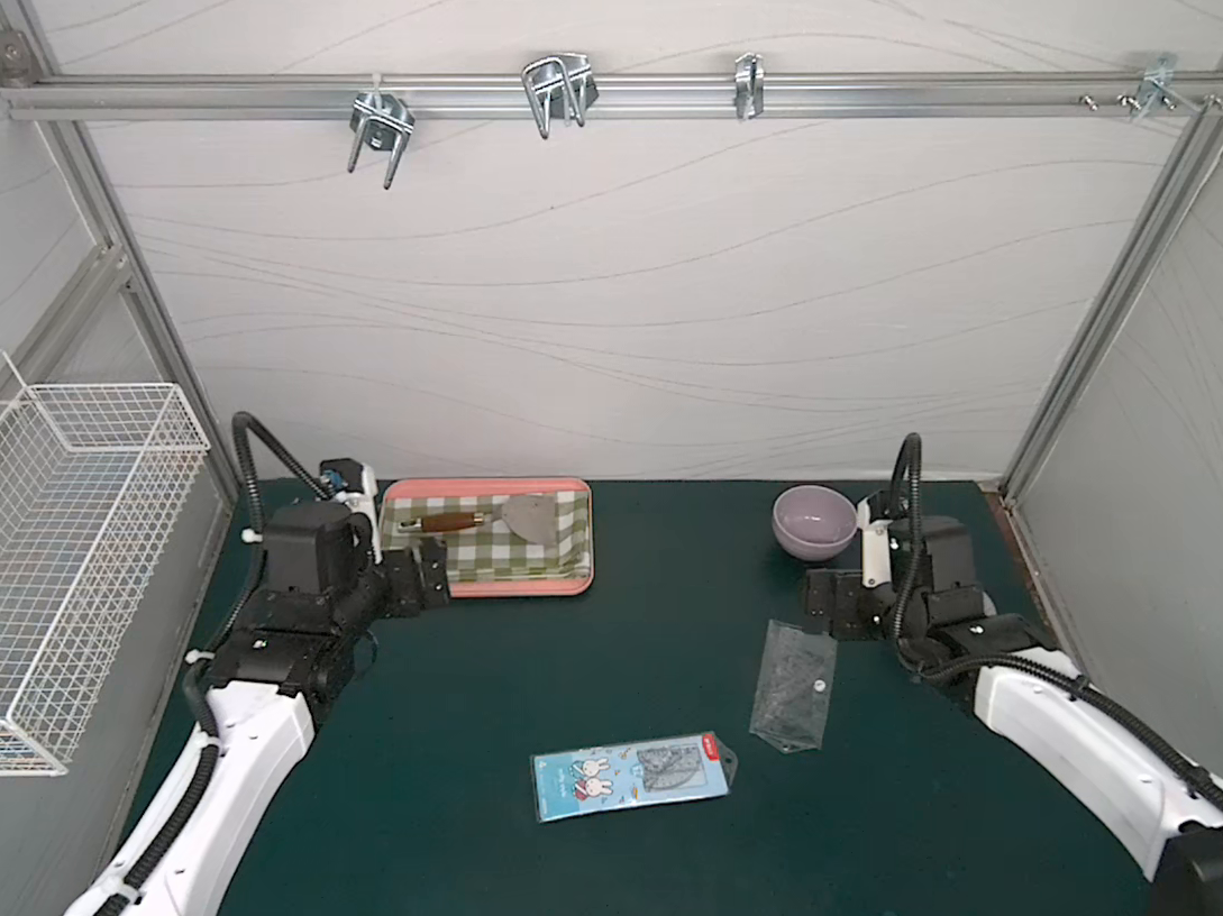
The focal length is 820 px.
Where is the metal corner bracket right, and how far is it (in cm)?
(1159, 74), 77.8 cm
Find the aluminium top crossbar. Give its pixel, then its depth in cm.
(20, 94), 78.1 cm
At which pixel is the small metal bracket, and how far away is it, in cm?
(749, 97), 79.4 cm
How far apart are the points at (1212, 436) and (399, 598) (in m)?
0.871
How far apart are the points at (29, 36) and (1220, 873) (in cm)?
113.7
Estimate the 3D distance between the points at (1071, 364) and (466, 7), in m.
0.861
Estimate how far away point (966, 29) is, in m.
0.805
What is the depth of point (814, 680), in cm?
102.1
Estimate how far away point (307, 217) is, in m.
0.931
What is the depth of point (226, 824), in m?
0.474
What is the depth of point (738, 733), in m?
0.981
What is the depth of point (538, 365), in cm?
111.3
